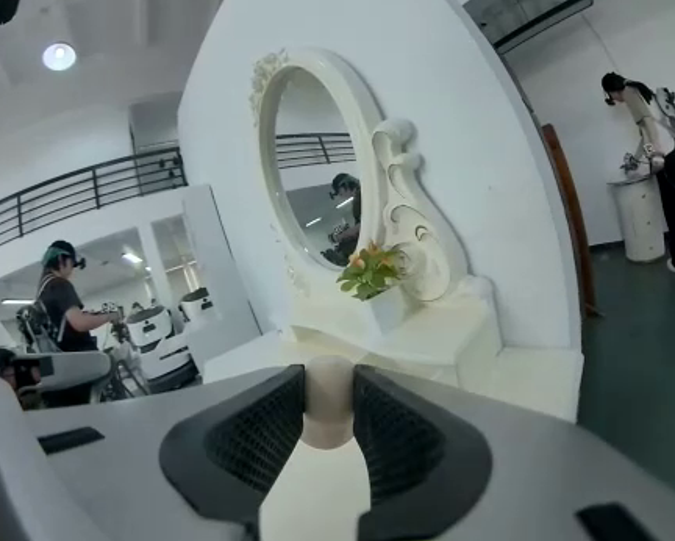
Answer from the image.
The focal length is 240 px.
Prompt: please estimate depth for the spot at column 503, row 238
Options: 104cm | 30cm | 16cm | 56cm
Response: 30cm

Prompt: How far is the spot at column 146, row 365 from me, looking through this camera?
Options: 58cm | 233cm | 116cm | 29cm
Response: 233cm

Prompt: Distance of the spot at column 167, row 88 from the lens?
Options: 98cm | 340cm | 53cm | 183cm
Response: 340cm

Prompt: Need depth of the spot at column 285, row 355 from the camera.
Options: 39cm | 69cm
Response: 69cm

Prompt: Find the depth of the spot at column 216, row 86.
Options: 105cm | 220cm | 461cm
Response: 105cm

